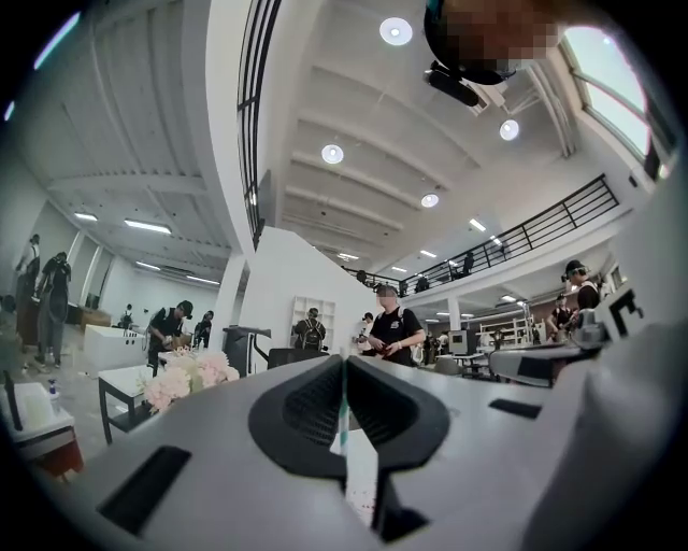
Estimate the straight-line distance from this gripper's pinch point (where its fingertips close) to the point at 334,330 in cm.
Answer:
395.9

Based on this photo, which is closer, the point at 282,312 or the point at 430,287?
the point at 282,312

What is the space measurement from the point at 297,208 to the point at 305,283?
450.5cm

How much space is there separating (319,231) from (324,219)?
3.381 ft

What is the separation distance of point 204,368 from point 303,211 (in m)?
7.698

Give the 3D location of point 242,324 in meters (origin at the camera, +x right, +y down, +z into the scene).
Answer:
(-2.219, 1.096, 3.161)

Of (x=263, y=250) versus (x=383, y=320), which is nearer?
(x=383, y=320)

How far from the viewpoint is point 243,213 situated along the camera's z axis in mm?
2315

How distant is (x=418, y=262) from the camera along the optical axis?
9.295 meters

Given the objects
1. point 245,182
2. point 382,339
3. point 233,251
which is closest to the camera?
point 382,339

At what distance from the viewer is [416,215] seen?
23.727ft

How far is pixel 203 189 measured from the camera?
1.443 meters

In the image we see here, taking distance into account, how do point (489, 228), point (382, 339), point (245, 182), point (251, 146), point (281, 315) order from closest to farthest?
point (382, 339) → point (251, 146) → point (245, 182) → point (281, 315) → point (489, 228)

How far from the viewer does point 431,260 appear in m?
9.043

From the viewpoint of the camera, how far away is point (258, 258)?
3.766 metres

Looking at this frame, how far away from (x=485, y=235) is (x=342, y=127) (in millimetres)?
7672

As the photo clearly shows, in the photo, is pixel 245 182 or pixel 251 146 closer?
pixel 251 146

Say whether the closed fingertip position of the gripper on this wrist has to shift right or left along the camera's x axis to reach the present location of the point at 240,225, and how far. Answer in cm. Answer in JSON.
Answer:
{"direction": "left", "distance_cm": 166.3}

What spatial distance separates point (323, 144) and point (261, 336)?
562.4cm

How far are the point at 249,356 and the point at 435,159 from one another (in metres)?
7.169

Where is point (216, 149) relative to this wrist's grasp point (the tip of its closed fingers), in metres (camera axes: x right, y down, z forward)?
(-1.152, -1.190, 0.909)

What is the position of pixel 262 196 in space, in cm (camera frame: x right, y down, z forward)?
(-268.4, -261.6, 479.4)

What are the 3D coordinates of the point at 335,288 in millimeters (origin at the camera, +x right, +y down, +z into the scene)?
(-197, 376, 4261)

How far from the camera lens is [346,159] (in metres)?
4.923

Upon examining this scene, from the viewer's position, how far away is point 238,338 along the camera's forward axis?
6.588 feet

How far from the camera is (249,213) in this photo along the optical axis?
3.142 m

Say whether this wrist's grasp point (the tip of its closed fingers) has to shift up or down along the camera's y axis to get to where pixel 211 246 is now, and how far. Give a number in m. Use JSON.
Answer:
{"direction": "up", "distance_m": 0.674}
